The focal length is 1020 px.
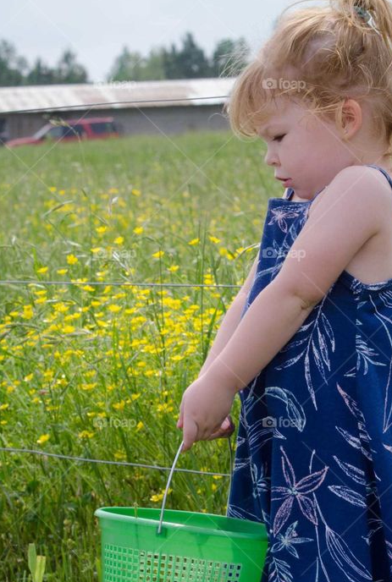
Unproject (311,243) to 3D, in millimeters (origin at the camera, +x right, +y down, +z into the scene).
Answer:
(188, -77, 1662)

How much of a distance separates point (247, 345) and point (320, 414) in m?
0.17

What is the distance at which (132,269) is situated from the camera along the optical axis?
116 inches

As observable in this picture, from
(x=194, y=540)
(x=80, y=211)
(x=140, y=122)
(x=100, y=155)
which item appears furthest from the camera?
(x=140, y=122)

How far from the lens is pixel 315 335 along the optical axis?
5.60 ft

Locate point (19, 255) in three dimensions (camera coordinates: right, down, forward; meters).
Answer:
(-0.72, -0.14, 4.23)

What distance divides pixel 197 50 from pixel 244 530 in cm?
1981

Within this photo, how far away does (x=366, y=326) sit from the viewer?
170cm

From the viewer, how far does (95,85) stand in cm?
302

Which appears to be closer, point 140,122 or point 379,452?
point 379,452

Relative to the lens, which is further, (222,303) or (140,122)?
(140,122)

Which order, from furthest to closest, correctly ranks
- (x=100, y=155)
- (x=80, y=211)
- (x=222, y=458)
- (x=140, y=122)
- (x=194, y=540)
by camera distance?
(x=140, y=122) > (x=100, y=155) > (x=80, y=211) > (x=222, y=458) > (x=194, y=540)

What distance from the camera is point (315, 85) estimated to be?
1732mm

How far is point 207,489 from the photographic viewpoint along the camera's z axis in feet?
8.70

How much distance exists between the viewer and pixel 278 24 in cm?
181

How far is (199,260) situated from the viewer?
3201 millimetres

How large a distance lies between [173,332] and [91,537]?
646mm

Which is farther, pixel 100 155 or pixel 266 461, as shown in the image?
pixel 100 155

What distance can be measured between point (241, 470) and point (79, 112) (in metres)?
1.83

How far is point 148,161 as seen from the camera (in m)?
12.2

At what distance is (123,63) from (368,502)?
333cm

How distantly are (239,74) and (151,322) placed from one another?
4.25 ft

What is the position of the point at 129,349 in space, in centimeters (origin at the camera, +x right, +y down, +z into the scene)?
(-20, 18, 307)
